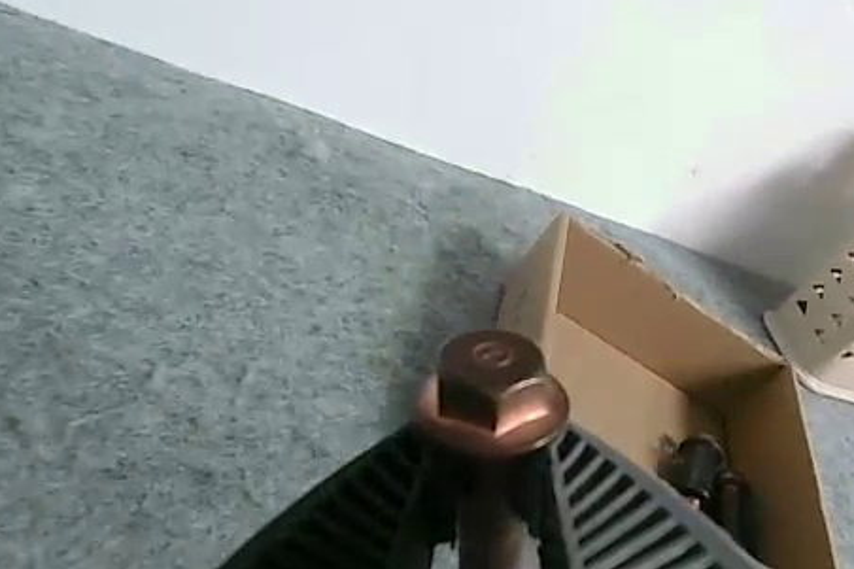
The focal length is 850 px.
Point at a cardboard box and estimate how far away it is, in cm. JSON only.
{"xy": [649, 369], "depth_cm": 46.0}
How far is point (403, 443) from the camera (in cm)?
12.3
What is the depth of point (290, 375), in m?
0.314
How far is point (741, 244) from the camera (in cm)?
62.2
